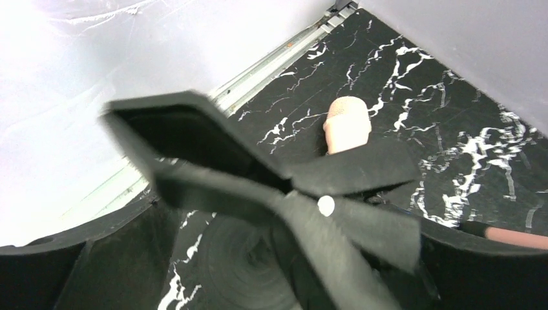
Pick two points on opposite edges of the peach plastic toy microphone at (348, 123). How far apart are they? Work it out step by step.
Real size ≈ 4.9 cm
Edges: (323, 128), (369, 119)
Apparent size = √((369 − 323)² + (128 − 119)²) = 47 px
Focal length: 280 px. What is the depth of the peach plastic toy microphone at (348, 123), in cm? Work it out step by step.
Distance from the camera = focal length × real size ÷ apparent size = 280 × 4.9 ÷ 47 = 29.2 cm
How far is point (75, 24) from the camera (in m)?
0.16
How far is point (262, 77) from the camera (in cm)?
35.1
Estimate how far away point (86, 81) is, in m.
0.19
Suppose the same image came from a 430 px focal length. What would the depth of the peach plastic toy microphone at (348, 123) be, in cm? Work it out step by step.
Distance from the camera = focal length × real size ÷ apparent size = 430 × 4.9 ÷ 47 = 44.8 cm
